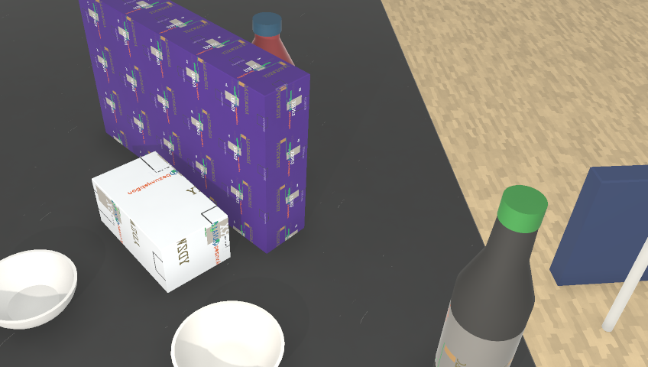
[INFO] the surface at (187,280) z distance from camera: 663 millimetres.
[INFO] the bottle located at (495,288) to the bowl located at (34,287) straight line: 451 millimetres.
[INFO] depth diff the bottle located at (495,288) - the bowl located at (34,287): -181 millimetres.
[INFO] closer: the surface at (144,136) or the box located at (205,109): The box located at (205,109).
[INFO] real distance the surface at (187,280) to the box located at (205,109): 176 millimetres.
